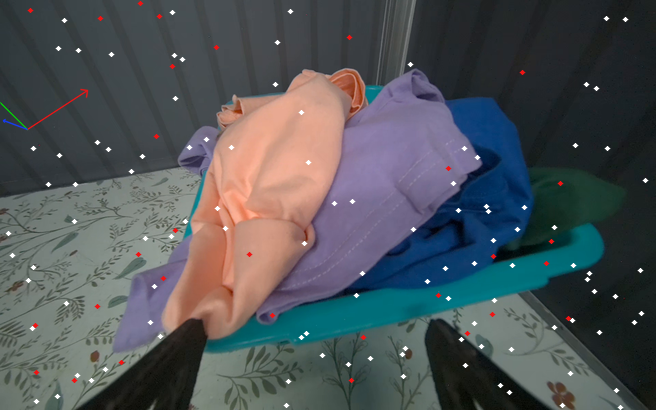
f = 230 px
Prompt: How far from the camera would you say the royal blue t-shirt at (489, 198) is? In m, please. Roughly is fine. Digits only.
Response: 0.14

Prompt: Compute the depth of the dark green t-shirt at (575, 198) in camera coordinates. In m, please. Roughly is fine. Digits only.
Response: 0.15

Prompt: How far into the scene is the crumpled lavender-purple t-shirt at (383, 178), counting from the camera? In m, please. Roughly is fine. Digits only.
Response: 0.13

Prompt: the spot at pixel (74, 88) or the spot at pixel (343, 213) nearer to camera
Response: spot at pixel (343, 213)

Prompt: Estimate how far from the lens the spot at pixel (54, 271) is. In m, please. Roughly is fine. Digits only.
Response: 0.26

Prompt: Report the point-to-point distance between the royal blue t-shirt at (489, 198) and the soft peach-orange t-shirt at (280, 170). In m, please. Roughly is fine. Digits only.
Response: 0.13

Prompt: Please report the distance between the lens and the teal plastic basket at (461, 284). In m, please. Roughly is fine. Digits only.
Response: 0.12

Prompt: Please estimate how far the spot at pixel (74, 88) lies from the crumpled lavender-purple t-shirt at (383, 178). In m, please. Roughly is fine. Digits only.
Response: 0.48

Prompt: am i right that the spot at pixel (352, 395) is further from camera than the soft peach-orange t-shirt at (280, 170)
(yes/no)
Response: yes

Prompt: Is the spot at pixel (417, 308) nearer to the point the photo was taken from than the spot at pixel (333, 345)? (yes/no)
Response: yes

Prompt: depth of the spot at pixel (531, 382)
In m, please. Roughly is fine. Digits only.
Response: 0.18

